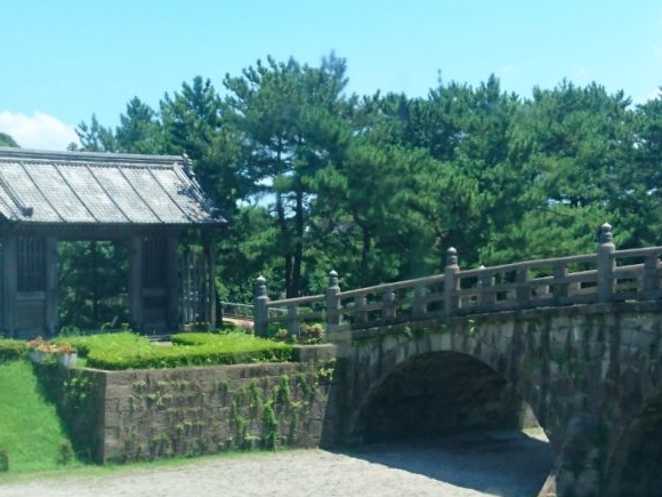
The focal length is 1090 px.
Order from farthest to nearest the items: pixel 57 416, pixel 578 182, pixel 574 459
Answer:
pixel 578 182 → pixel 57 416 → pixel 574 459

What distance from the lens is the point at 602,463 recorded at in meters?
22.8

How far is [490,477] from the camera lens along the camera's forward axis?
2634 cm

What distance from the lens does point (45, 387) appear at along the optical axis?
28.4 metres

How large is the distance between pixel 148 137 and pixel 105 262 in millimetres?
14838

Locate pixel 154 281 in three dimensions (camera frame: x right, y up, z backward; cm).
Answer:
(-601, -113, -3698)

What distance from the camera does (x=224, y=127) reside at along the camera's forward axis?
1593 inches

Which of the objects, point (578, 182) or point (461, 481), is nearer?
point (461, 481)

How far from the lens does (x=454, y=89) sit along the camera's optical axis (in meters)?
43.0

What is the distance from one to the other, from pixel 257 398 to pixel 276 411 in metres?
0.70

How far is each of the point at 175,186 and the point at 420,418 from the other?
12.4 meters

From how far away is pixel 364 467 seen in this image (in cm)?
2679

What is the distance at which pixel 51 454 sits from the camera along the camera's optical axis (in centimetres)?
2591

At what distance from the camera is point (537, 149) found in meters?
39.1

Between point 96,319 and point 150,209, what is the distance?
741cm

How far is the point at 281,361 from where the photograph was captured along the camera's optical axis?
1138 inches

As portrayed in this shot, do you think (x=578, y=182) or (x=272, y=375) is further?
(x=578, y=182)

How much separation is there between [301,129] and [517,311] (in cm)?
1366

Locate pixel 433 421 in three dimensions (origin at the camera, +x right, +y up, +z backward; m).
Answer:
(2.89, -4.90, -31.22)

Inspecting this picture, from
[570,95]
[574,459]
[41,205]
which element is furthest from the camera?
[570,95]

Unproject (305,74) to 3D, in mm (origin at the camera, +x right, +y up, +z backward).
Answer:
(-910, 6062, -38439)

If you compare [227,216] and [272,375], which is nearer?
[272,375]

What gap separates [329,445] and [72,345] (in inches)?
292
